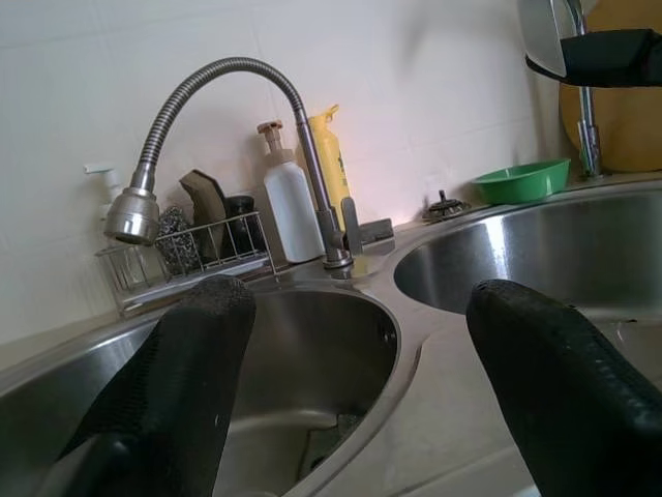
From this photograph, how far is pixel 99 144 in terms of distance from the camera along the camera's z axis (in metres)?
0.543

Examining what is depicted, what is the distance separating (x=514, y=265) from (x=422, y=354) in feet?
1.220

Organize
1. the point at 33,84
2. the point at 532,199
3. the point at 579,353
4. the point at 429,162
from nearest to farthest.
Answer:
the point at 579,353
the point at 33,84
the point at 532,199
the point at 429,162

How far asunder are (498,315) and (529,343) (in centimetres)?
1.3

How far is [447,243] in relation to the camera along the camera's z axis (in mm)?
574

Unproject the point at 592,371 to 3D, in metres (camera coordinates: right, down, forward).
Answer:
(0.039, 0.018, 0.063)

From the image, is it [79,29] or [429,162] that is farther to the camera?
[429,162]

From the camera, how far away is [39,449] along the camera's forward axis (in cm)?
39.0

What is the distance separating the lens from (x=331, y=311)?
1.524 ft

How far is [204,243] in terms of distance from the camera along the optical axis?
53.5cm

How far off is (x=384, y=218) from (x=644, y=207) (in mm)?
336

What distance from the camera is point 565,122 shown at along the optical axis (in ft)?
2.360

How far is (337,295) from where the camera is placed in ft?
1.496

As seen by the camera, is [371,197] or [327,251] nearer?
[327,251]

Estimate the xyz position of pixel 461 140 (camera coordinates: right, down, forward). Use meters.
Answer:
(0.210, -0.179, 0.689)

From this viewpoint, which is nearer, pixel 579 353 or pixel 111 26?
pixel 579 353

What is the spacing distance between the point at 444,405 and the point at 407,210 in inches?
18.98

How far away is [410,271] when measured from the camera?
0.513 metres

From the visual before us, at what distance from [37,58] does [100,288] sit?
0.974ft

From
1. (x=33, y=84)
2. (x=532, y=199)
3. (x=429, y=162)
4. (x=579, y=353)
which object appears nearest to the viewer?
(x=579, y=353)

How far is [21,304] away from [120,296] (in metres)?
0.147

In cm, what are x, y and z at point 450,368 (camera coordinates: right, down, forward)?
(7.0, 7.2, 25.3)

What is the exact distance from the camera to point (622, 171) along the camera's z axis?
25.17 inches
